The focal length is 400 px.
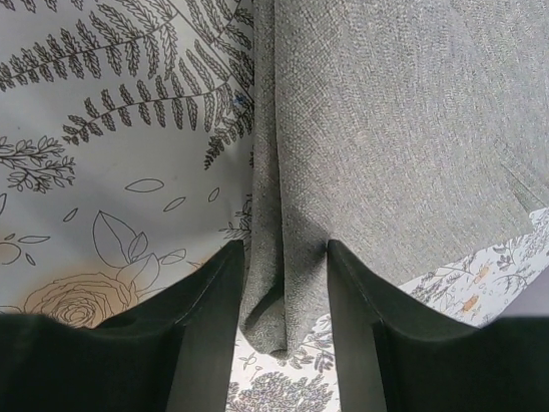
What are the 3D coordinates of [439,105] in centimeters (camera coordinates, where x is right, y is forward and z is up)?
(7.2, 16.8, 4.4)

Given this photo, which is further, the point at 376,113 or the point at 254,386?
the point at 254,386

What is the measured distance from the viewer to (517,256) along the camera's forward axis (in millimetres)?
349

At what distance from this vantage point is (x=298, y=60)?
107mm

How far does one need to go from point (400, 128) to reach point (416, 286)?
0.514 feet

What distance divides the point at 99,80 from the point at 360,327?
9.5 centimetres

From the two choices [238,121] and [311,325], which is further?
[311,325]

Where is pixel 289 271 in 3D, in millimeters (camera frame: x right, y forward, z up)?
(6, 149, -24)

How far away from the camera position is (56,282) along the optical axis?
13.7cm

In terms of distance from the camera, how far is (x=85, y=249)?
13.6 cm

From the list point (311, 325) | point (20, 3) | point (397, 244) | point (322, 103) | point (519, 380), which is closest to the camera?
point (519, 380)

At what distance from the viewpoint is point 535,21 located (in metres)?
0.18

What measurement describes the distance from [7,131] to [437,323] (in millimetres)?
115

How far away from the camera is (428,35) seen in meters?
0.13

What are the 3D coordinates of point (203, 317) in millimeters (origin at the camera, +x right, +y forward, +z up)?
(-14, 80, -22)

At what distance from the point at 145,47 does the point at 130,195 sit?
0.05 m

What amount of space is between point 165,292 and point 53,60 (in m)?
0.07

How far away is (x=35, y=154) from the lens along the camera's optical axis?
0.370ft

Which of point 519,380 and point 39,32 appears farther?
point 39,32

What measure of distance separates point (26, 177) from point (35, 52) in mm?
36

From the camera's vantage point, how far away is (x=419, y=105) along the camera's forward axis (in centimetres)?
15.6

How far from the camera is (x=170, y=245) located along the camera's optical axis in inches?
5.99

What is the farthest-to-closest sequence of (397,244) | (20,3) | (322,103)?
(397,244)
(322,103)
(20,3)
